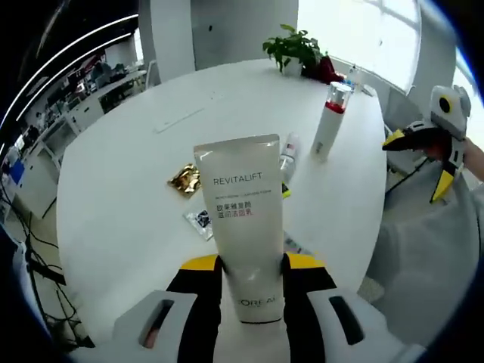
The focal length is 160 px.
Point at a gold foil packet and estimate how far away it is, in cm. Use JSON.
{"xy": [185, 181], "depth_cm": 28.5}
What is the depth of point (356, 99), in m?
0.663
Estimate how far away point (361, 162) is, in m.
0.329
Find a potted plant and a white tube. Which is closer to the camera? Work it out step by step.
Potted plant: at (295, 51), depth ≈ 63.7 cm
White tube: at (239, 169), depth ≈ 8.1 cm
Comparison: 8.1 < 63.7
Answer: white tube
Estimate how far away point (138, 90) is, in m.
2.149
